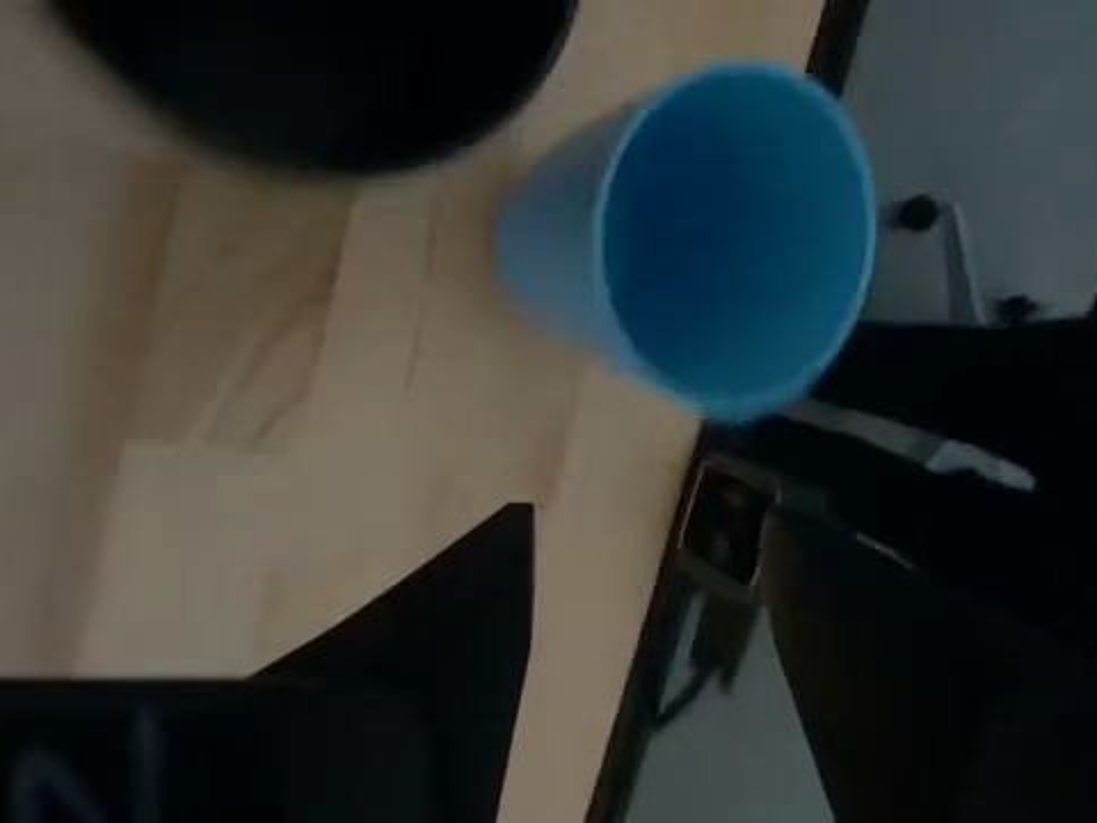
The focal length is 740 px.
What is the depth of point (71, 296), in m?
0.199
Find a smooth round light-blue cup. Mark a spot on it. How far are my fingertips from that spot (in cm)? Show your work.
Where the fingertips would meet: pixel (656, 548), depth ≈ 11.0 cm
Smooth round light-blue cup: pixel (686, 229), depth ≈ 23.4 cm
Forward = object depth - fingertip depth = 23.4 - 11.0 = 12.4 cm
Right of the fingertips ≈ 2.1 cm
Down from the fingertips ≈ -7.9 cm
Straight-line distance = √(forward² + right² + down²) = √(12.4² + 2.1² + (-7.9)²) = 14.9 cm
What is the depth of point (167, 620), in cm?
22.8
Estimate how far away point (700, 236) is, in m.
0.229
